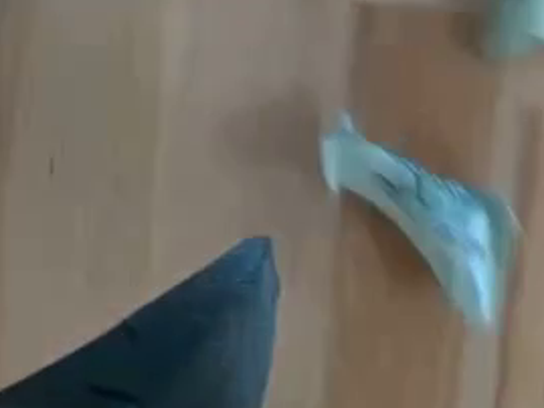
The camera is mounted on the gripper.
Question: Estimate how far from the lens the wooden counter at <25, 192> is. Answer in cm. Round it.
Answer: 17

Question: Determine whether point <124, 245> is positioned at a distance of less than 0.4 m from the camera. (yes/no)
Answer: Yes

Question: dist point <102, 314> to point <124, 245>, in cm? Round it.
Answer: 2

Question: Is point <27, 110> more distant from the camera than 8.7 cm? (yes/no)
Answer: Yes

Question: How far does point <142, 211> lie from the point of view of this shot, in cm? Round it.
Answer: 16

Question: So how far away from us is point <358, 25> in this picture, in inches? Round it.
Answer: 6

